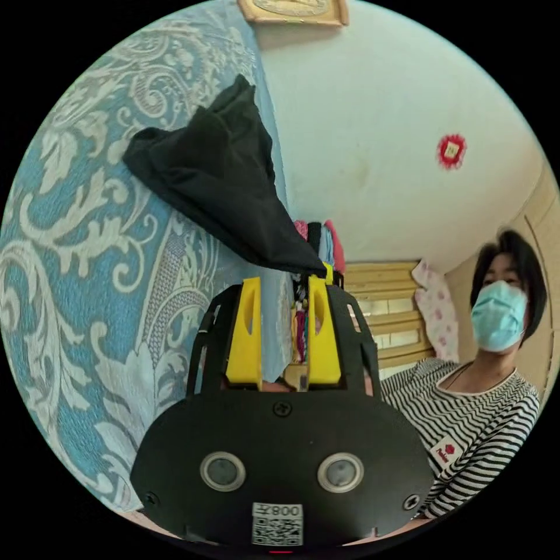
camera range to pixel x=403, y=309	156.7 cm
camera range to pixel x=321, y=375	6.3 cm
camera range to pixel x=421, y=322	146.1 cm
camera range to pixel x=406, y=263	171.5 cm
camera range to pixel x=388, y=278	169.3 cm
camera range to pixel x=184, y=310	10.3 cm
